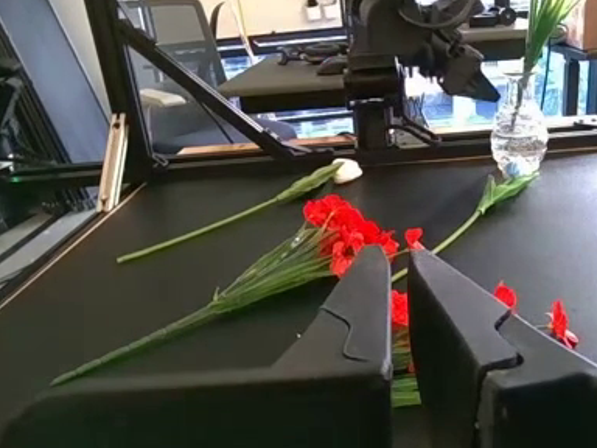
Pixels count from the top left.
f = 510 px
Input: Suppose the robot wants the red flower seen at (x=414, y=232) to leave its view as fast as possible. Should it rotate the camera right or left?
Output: Left.
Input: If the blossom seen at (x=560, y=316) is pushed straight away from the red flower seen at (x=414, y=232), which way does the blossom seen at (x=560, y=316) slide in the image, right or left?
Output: Right.
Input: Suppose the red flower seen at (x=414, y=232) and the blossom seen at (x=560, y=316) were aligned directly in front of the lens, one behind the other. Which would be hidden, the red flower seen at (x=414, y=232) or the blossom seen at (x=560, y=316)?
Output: The red flower.
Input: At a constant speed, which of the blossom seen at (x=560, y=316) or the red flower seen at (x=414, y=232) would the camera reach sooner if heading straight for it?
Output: The blossom.
